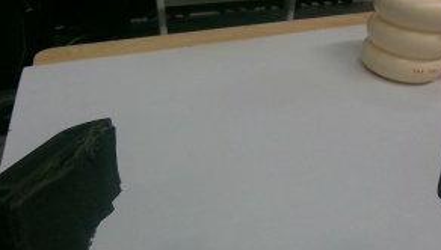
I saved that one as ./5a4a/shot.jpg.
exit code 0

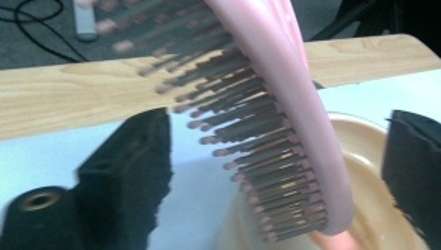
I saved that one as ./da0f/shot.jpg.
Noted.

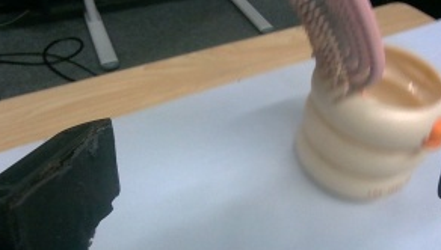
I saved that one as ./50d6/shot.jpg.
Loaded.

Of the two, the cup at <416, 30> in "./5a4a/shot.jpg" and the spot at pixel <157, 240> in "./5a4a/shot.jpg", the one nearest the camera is the spot at pixel <157, 240> in "./5a4a/shot.jpg".
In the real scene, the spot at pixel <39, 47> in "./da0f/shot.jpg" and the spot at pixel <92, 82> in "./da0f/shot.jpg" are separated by 1.05 m, point to point.
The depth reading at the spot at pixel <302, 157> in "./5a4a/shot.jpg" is 0.28 m.
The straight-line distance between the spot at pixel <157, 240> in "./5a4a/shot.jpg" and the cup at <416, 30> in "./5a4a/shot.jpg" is 0.33 m.
